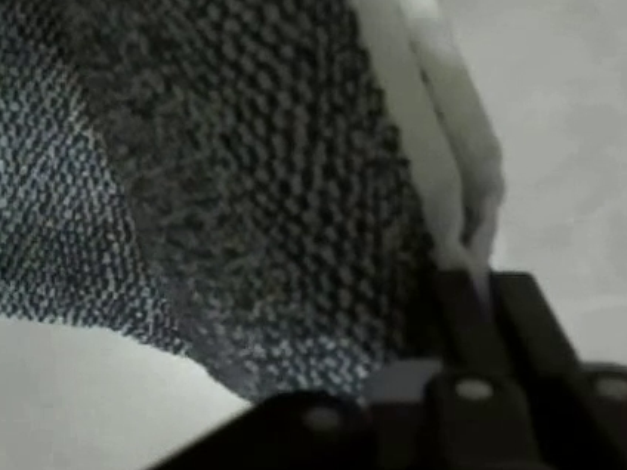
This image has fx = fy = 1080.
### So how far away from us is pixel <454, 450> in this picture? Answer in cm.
The depth is 11.2 cm.

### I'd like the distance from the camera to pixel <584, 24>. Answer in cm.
Roughly 32.5 cm from the viewpoint.

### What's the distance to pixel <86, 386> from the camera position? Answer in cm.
About 32.5 cm from the camera.

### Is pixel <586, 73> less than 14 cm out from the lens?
no

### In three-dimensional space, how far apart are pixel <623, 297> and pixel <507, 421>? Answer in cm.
Roughly 24.1 cm.

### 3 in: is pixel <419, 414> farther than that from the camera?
yes

